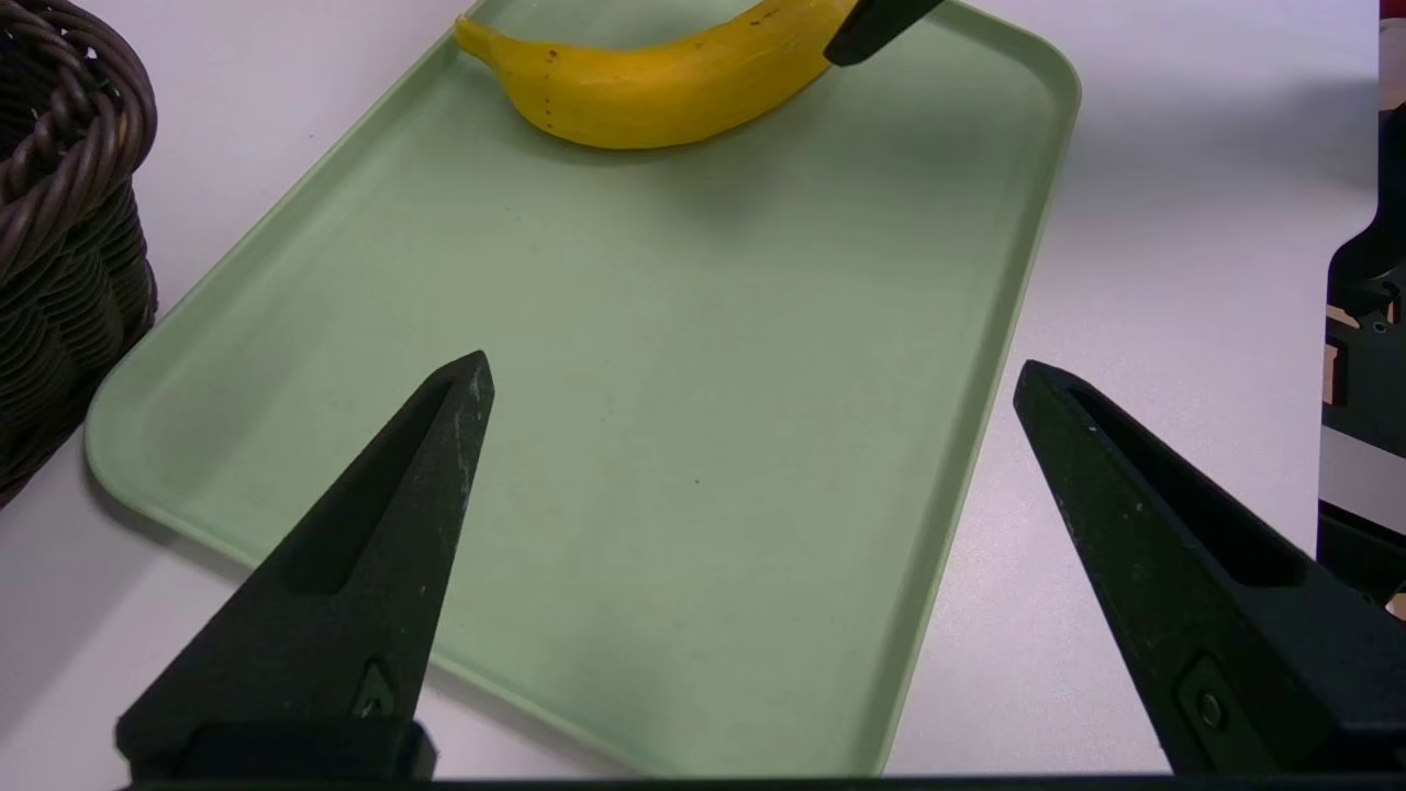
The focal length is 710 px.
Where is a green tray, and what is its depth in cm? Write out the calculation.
Location: (734, 300)
Endpoints: (257, 225), (979, 440)
Span in pixels = sqrt((979 - 257)^2 + (440 - 225)^2) = 753 px
Real span: about 28.0 cm
Depth = focal length * real span / span in pixels = 710 * 28.0 / 753 = 26.4 cm
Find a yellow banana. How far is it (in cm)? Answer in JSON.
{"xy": [651, 97], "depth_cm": 28.0}
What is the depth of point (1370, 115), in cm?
38.6
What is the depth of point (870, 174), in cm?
31.8
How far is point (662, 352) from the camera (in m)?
0.27
